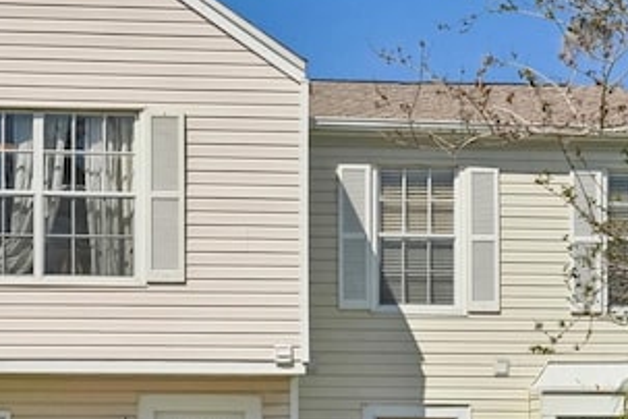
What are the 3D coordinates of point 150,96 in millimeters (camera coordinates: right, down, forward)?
(-1517, -1049, 13142)

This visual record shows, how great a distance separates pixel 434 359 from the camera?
14.9m

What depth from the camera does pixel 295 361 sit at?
42.9ft

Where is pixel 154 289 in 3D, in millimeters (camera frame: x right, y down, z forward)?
(-1468, 733, 12997)

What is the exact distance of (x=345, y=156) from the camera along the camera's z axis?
14852 millimetres

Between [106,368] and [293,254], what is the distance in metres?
2.03

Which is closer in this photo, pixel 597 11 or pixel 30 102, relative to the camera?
pixel 597 11

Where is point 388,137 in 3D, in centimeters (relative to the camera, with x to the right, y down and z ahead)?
(76, -73, 1473)

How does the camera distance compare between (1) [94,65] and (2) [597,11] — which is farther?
(1) [94,65]

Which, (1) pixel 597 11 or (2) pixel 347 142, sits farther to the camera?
(2) pixel 347 142

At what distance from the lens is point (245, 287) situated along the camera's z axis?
13144 mm

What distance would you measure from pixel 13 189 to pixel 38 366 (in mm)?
1638

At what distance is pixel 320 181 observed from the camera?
48.5 feet

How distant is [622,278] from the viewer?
10906mm

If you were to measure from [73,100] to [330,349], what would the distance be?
3.81m

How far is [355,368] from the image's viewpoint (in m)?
14.7

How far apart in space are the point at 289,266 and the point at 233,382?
1278 millimetres

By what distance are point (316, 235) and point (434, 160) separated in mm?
1485

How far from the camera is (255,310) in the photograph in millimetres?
13126

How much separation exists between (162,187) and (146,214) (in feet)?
0.96

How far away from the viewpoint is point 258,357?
1308 cm
